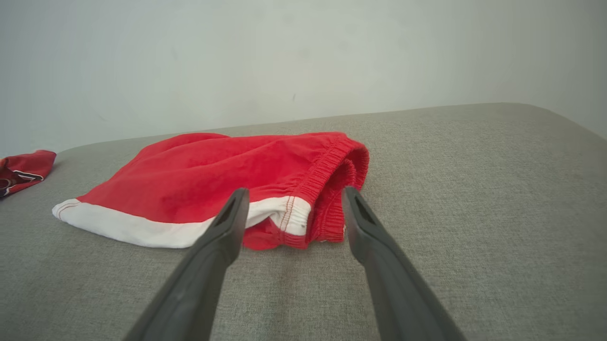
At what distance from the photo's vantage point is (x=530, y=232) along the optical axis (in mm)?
167

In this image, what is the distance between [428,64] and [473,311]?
19.97 inches

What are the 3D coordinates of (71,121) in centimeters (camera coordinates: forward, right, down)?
(66.6, -70.1, -19.9)

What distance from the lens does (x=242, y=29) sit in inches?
19.10

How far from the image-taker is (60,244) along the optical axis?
23.5 cm

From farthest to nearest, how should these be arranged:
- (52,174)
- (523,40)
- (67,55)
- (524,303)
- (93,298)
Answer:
(67,55), (523,40), (52,174), (93,298), (524,303)

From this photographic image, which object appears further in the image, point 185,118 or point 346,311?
point 185,118

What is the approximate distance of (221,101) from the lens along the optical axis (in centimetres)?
58.1

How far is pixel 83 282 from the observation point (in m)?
0.197

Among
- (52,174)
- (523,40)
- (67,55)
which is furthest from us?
(67,55)

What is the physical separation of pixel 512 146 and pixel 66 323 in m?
0.463

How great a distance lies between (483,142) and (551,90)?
410 mm

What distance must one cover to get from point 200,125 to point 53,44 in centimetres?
41.5

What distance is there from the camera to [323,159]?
0.615 ft

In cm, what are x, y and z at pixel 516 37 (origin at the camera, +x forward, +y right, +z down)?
(43.1, 41.6, -29.6)

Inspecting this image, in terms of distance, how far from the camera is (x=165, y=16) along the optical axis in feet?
1.597

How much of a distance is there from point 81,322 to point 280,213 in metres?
0.181

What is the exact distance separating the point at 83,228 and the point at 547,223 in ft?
1.418

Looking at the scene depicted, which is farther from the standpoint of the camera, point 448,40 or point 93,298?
point 448,40

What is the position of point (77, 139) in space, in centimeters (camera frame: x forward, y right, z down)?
(70.1, -71.4, -15.2)

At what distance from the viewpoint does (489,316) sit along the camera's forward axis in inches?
5.21

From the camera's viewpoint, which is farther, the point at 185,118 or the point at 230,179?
the point at 185,118

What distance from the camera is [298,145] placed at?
8.18 inches
